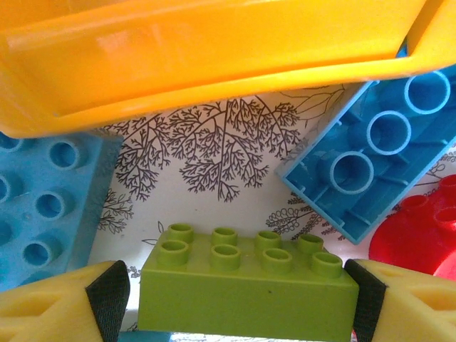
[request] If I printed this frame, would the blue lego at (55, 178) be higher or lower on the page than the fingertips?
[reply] higher
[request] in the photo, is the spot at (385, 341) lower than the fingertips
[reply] yes
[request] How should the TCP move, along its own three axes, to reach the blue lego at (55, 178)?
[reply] left by 5.6 cm, then up by 3.2 cm, then forward by 0.7 cm
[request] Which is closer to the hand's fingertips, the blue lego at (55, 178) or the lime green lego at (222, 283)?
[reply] the lime green lego
